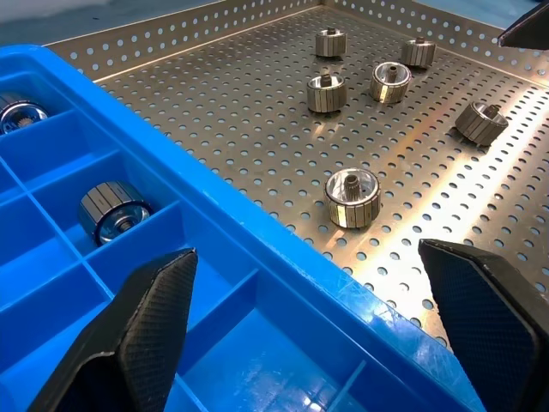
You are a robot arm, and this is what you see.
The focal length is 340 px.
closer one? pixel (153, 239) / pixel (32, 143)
pixel (153, 239)
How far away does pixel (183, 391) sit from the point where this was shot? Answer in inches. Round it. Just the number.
5
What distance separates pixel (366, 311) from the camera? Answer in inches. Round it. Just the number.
5
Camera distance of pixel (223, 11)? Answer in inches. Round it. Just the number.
16
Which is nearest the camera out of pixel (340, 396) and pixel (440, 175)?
pixel (340, 396)
